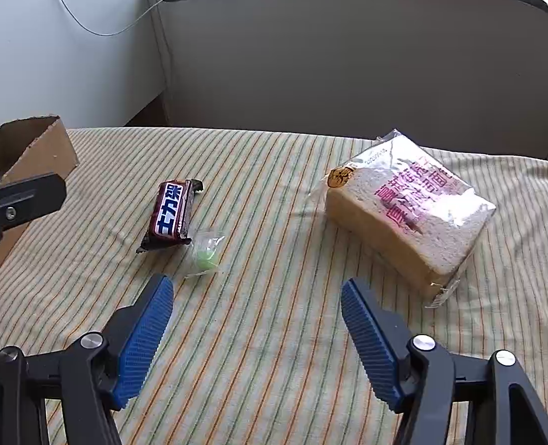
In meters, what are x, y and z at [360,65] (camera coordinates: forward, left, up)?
(0.585, -0.193, 0.337)

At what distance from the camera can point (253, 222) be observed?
230 mm

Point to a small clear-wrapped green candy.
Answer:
(204, 254)

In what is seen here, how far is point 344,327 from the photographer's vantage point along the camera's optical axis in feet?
0.558

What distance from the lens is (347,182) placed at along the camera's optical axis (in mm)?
202

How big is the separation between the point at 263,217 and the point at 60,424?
20.7 cm

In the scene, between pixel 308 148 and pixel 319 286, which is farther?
pixel 308 148

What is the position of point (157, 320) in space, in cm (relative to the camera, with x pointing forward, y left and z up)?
(9.2, 3.8, -3.3)

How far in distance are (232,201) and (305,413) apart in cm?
16.8

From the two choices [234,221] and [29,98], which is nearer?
[234,221]

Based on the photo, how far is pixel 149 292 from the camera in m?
0.095

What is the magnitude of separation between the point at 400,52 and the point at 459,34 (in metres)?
0.146

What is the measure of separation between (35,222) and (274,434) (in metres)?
0.285

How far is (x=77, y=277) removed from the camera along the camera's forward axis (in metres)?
0.198

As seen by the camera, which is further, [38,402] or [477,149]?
[477,149]

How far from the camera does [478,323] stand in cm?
15.8

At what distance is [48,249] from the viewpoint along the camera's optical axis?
0.710 feet

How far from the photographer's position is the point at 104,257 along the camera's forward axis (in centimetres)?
21.1
